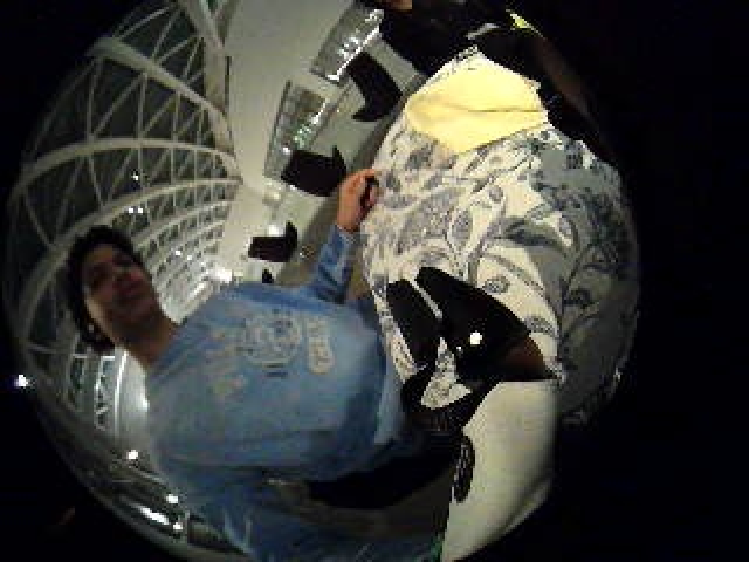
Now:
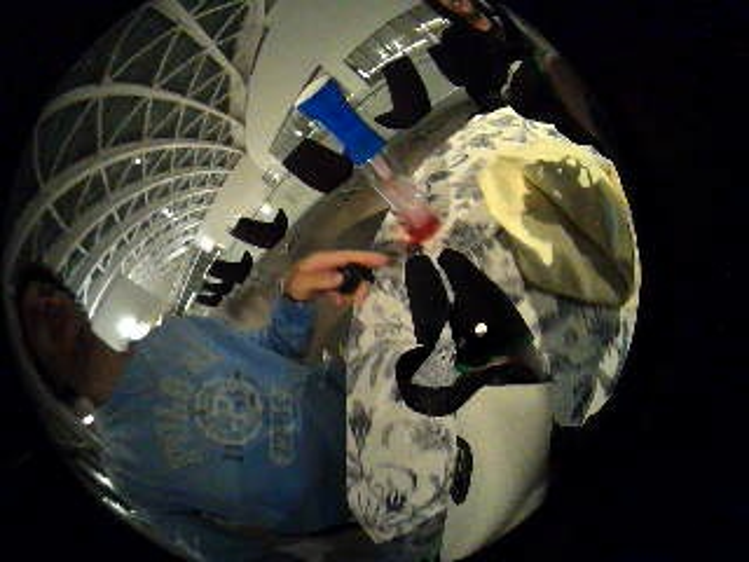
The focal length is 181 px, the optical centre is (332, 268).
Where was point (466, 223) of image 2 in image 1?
[416, 150]
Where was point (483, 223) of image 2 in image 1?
[425, 144]
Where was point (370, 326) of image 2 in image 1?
[372, 238]
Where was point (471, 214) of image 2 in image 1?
[418, 144]
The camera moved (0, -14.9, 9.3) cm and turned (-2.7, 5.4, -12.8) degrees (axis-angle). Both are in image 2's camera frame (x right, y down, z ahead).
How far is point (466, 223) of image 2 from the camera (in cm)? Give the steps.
In image 1: (416, 150)
Lens distortion: too large to triangulate
Depth by eye ≈ 21.5 cm
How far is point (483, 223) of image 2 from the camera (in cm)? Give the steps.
In image 1: (425, 144)
Lens distortion: too large to triangulate
Depth by eye ≈ 19.3 cm
